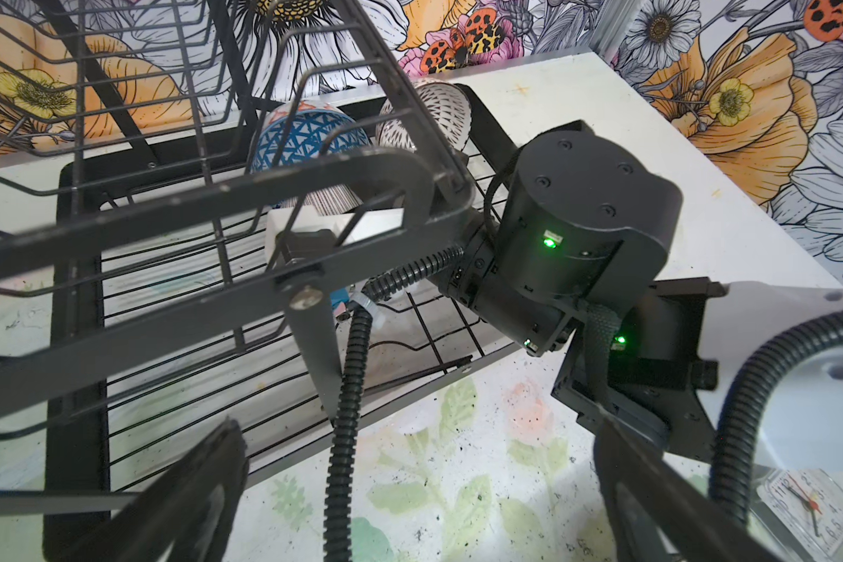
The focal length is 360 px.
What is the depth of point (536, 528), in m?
0.271
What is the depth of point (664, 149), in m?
0.531
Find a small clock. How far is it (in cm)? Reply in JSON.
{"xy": [815, 515], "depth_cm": 27.7}
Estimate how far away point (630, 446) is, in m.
0.082
